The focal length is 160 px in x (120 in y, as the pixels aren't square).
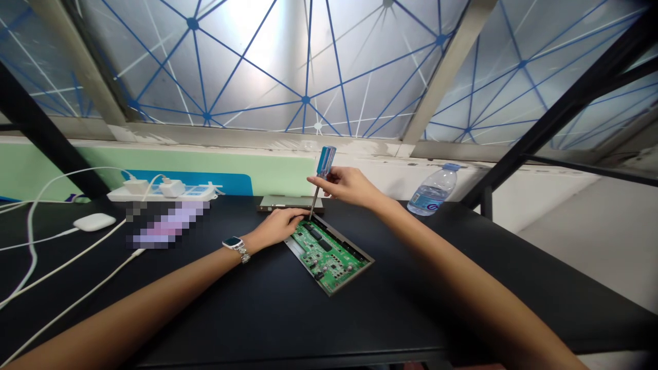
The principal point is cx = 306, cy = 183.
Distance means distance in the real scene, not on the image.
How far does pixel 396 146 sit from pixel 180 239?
0.675 meters

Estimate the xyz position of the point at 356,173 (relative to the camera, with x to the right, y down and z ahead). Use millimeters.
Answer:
(82, -21, 268)

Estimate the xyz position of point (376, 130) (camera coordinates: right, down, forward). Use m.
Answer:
(0.211, -0.213, 0.495)

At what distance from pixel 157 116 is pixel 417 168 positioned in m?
0.754

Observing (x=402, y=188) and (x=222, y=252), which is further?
(x=402, y=188)

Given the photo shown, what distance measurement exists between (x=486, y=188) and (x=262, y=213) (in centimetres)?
70.3

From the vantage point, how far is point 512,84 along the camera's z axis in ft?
1.569

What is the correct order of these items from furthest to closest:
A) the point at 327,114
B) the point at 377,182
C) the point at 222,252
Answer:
the point at 377,182
the point at 327,114
the point at 222,252

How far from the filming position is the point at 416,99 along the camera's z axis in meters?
0.445

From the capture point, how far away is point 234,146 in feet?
1.608

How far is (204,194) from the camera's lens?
0.443m

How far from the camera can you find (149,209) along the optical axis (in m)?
0.420

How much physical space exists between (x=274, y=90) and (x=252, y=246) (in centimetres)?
46.9

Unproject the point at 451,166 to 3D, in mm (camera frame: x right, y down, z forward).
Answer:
(350, -54, 395)

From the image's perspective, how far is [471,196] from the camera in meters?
0.553

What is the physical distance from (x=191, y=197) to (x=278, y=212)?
271 millimetres

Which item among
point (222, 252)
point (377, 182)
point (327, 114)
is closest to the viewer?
point (222, 252)

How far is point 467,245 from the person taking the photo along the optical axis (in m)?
0.509

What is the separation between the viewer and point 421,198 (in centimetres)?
44.4

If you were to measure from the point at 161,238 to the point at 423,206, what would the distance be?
1.931ft

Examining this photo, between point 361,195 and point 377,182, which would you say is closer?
point 361,195

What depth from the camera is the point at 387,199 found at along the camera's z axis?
246 millimetres
